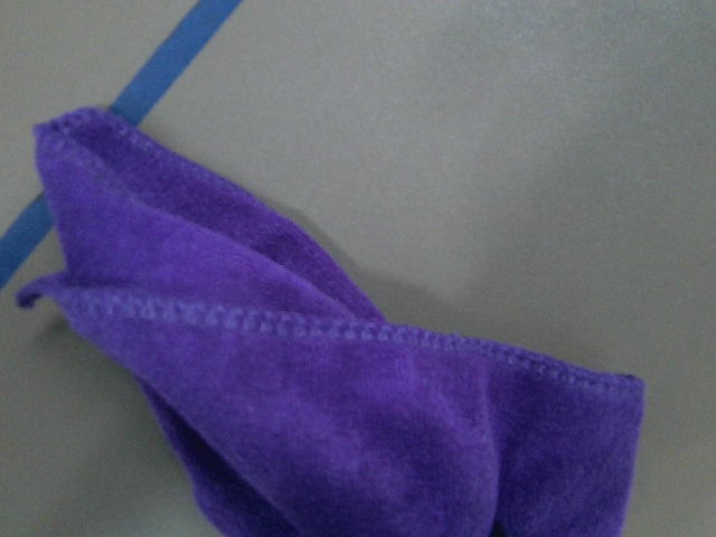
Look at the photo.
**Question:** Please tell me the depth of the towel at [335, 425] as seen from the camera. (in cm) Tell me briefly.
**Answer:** Maybe 13.4 cm.

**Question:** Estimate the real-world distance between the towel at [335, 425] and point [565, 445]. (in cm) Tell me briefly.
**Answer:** About 6.6 cm, straight-line.

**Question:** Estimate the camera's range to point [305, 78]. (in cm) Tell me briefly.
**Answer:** It's roughly 14.9 cm from the lens.

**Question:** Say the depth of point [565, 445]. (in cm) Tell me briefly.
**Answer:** 14.6 cm, roughly.

